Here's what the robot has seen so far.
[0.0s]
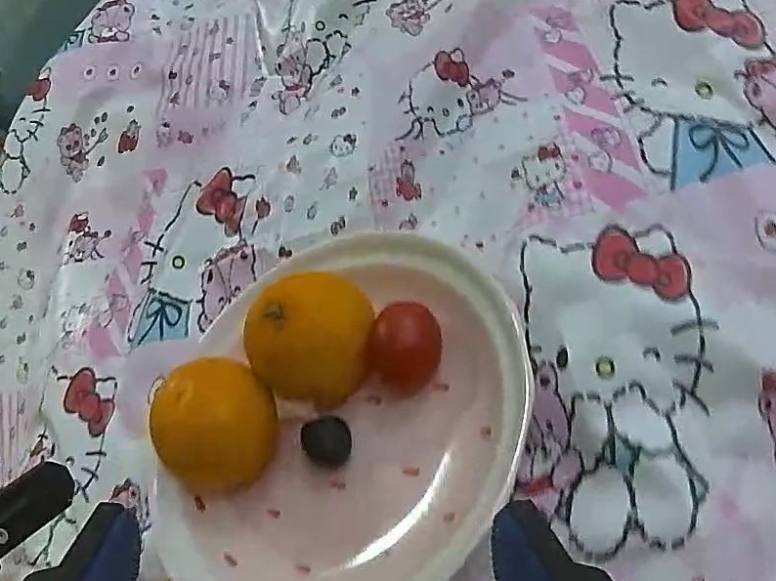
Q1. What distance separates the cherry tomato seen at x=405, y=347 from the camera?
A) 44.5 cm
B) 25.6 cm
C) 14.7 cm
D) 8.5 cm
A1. B)

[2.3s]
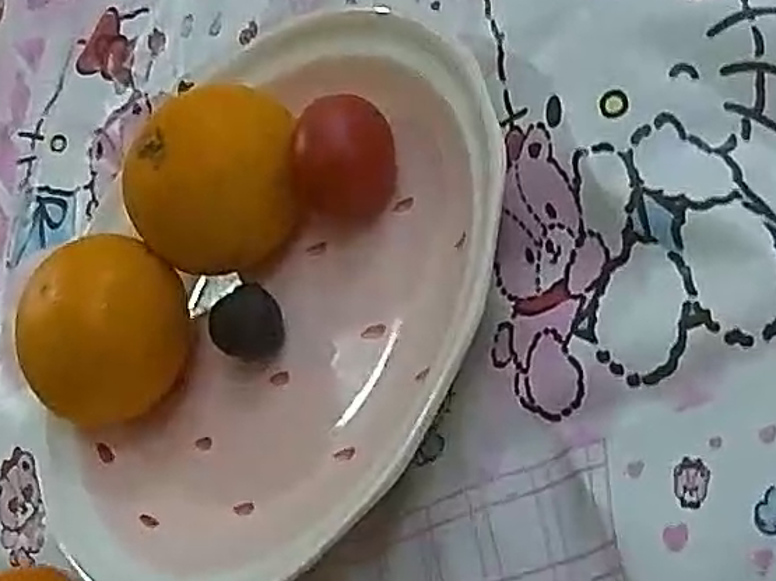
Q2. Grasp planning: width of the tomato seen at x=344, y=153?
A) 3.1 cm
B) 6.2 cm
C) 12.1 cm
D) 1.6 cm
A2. A)

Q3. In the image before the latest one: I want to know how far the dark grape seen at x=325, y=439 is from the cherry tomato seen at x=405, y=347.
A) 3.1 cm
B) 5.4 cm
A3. B)

